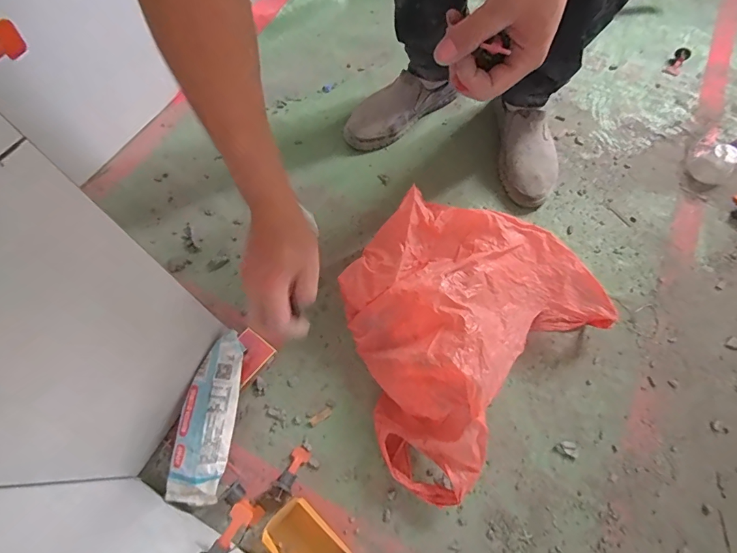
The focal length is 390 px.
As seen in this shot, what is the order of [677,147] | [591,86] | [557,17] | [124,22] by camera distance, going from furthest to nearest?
[591,86]
[677,147]
[124,22]
[557,17]

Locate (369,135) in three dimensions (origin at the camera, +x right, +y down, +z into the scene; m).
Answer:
(0.002, -0.262, 0.728)

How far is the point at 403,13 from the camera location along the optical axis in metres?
0.633

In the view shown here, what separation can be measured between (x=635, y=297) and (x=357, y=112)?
577 millimetres

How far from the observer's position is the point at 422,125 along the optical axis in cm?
78.0

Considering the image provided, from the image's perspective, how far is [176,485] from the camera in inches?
19.48

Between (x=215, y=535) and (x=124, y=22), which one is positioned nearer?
(x=215, y=535)

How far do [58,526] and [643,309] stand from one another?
814 mm

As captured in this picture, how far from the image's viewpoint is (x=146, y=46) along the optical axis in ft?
2.331

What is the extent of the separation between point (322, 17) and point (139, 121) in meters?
0.461

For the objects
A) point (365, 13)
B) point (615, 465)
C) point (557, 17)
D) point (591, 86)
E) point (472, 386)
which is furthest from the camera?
point (365, 13)

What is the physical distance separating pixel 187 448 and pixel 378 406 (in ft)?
0.802

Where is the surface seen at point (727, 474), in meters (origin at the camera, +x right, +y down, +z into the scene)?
(0.485, 0.267, 0.518)

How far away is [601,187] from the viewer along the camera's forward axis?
2.343 feet

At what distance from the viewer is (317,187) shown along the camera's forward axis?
694 mm

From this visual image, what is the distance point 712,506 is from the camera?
19.38 inches

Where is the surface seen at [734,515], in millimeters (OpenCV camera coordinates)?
(472, 308, 494)

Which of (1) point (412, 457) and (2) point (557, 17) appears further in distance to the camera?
(1) point (412, 457)

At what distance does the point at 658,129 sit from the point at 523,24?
63.4 cm

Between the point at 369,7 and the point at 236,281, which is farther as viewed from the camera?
the point at 369,7

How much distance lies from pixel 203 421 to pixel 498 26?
0.540 metres

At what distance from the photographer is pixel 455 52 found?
0.347 meters

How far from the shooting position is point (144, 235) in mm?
664
